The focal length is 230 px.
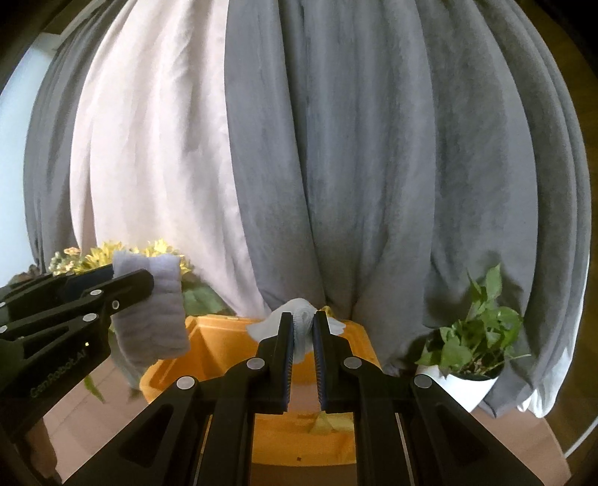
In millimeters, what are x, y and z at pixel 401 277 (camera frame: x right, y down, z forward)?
(140, 28, 304)

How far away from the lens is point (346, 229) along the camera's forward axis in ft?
1.109

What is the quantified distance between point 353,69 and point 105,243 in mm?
499

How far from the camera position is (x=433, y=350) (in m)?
0.258

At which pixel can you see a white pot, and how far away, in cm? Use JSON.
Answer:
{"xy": [464, 390], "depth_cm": 20.1}

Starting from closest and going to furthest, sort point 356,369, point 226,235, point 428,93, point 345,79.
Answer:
1. point 356,369
2. point 428,93
3. point 345,79
4. point 226,235

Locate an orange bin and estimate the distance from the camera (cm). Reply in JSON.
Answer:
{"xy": [209, 348], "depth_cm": 35.3}

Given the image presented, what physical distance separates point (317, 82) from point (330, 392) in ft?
1.142

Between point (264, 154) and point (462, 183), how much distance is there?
0.307 metres

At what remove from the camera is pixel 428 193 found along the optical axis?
0.858 feet

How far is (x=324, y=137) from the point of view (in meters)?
0.286

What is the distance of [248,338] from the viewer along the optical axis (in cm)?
34.7

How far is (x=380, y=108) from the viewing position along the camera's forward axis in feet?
0.953

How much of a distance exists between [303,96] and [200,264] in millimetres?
317

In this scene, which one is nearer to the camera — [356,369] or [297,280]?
[356,369]

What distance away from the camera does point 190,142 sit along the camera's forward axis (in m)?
0.313

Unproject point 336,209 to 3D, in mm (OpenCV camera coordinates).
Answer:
(49, -68, 324)

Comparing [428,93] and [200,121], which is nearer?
[428,93]

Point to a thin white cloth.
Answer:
[295,314]

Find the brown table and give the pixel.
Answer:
(516, 423)

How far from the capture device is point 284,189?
305 millimetres
